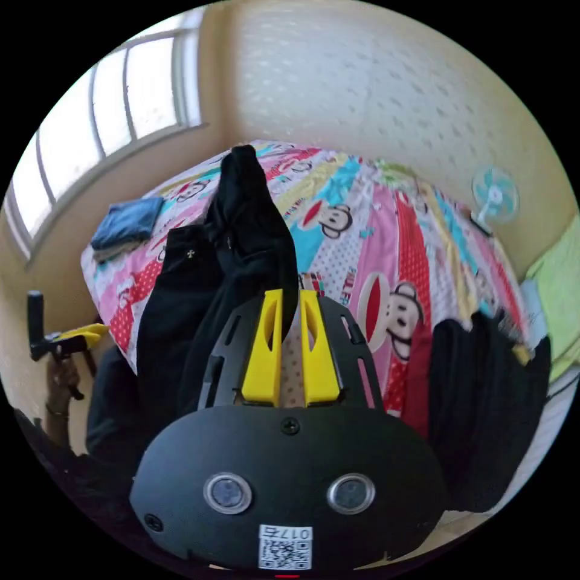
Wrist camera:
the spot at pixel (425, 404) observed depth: 9.9 inches
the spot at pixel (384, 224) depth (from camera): 23.7 inches
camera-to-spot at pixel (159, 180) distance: 46.5 inches
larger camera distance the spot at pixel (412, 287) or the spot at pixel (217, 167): the spot at pixel (217, 167)
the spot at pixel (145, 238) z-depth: 21.5 inches
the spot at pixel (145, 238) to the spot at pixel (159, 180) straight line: 53.6 inches
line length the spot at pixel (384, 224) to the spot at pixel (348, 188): 13.2 inches
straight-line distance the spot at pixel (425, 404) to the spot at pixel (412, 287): 13.0 inches
